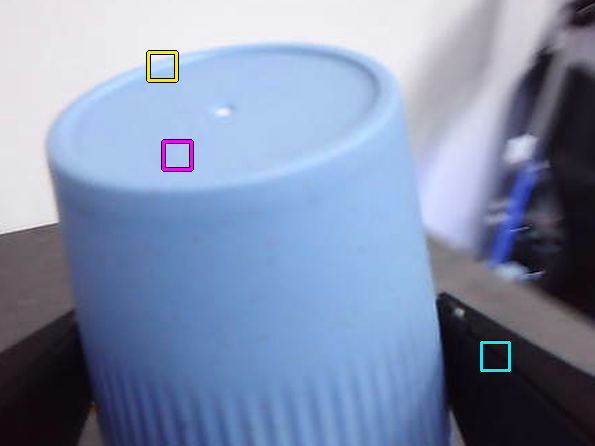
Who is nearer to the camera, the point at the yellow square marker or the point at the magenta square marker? the point at the magenta square marker
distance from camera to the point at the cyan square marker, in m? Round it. 0.11 meters
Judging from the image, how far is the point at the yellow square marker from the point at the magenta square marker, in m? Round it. 0.03 meters
